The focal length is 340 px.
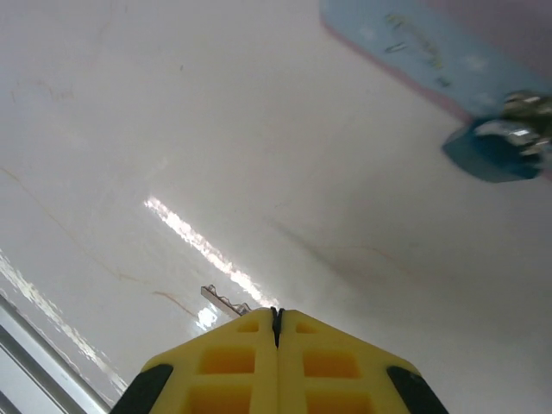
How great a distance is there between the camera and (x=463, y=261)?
5.18 inches

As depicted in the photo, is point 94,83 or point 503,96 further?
point 94,83

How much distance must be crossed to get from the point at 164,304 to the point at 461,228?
0.440 ft

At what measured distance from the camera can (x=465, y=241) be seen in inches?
5.16

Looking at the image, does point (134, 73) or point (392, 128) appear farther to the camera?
point (134, 73)

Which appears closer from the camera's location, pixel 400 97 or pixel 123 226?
pixel 400 97

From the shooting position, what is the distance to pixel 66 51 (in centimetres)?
16.5

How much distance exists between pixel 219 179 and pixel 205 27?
6.8 cm

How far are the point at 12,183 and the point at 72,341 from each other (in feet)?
0.291

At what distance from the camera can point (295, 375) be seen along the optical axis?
61 mm

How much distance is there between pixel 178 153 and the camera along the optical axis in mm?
155

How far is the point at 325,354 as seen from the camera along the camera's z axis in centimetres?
7.1

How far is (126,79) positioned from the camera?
15.9 centimetres

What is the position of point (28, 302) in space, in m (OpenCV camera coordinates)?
(-0.131, 0.051, 0.178)

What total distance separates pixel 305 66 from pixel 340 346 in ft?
0.368

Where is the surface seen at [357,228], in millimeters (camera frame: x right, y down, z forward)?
(34, 9, 140)

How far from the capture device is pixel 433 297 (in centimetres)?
13.5

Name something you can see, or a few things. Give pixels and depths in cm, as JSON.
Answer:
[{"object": "key", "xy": [222, 300], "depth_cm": 15.4}, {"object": "padlock", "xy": [506, 146], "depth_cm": 11.0}]
